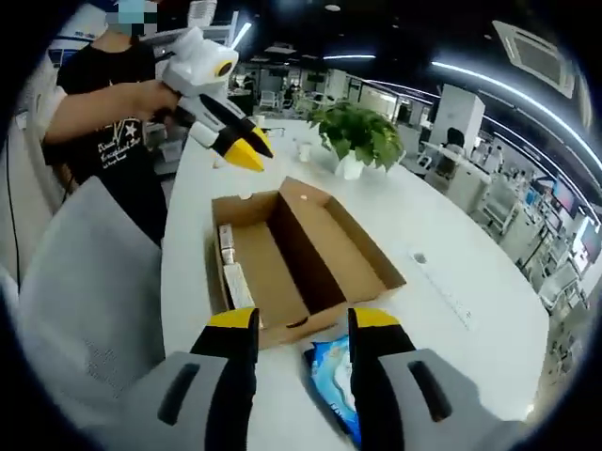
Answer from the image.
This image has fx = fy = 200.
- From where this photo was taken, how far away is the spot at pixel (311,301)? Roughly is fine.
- I'd estimate 33 centimeters.
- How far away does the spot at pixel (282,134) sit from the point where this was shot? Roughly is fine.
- Approximately 115 centimeters.
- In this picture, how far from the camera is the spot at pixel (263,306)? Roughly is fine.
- 31 centimeters or so.
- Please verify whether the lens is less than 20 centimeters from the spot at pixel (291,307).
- no
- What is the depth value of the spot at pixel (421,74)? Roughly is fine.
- About 353 centimeters from the camera.
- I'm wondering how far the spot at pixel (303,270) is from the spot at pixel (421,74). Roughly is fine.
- My estimate is 619 centimeters.
